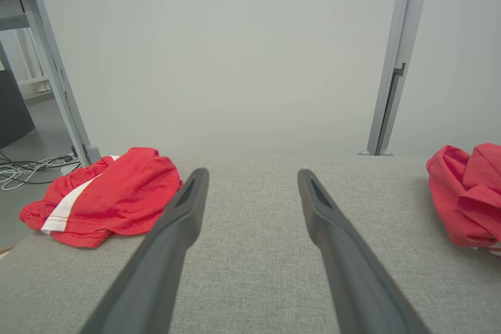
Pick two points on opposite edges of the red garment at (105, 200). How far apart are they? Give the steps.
Physical size ≈ 20.4 cm
Edge pixels: (27, 225), (179, 177)
Size in the image = sqrt((179 - 27)^2 + (225 - 177)^2) = 159 px
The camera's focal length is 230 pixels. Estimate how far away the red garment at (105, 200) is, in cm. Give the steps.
Distance from the camera = focal length * physical size / size in the image = 230 * 20.4 / 159 = 29.5 cm
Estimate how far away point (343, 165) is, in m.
0.410
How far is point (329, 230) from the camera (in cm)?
7.5
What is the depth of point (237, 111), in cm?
72.3
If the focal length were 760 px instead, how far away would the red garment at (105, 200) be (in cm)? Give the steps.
Distance from the camera = focal length * physical size / size in the image = 760 * 20.4 / 159 = 97.5 cm
